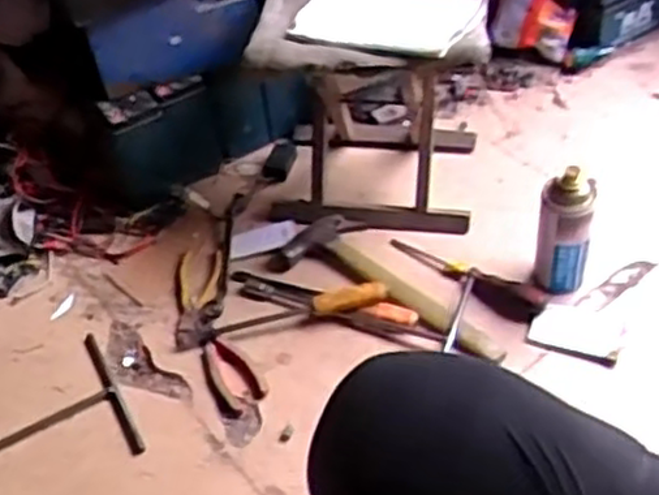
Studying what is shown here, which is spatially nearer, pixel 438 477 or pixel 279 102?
pixel 438 477

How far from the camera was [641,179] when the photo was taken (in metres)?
1.362

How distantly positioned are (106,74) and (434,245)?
51.7 cm

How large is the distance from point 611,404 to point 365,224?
415 mm

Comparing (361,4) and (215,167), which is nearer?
(361,4)

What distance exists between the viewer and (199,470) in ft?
3.380

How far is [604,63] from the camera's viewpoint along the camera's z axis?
1658 millimetres

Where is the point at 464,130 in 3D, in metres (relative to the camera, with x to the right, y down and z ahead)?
(0.222, -0.192, 1.483)

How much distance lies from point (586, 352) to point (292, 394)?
365 mm

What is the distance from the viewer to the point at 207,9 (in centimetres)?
124.1

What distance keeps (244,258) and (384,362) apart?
0.819m

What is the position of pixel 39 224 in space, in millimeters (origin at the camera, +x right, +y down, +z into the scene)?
(-421, -33, 1299)

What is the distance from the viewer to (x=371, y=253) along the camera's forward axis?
1261mm

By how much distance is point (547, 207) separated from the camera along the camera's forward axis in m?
1.128

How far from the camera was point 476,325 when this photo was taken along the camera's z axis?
114.4 cm

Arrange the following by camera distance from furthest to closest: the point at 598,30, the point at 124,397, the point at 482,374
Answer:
the point at 598,30
the point at 124,397
the point at 482,374

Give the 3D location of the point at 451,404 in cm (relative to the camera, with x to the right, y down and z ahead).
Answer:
(6.2, 7.9, 46.2)

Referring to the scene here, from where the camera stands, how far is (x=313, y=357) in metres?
1.125

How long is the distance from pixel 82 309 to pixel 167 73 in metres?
0.350

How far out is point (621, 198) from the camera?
131.8 centimetres

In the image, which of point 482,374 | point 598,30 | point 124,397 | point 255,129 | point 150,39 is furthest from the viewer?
point 598,30

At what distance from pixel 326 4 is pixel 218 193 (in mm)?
344

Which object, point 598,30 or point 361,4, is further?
point 598,30
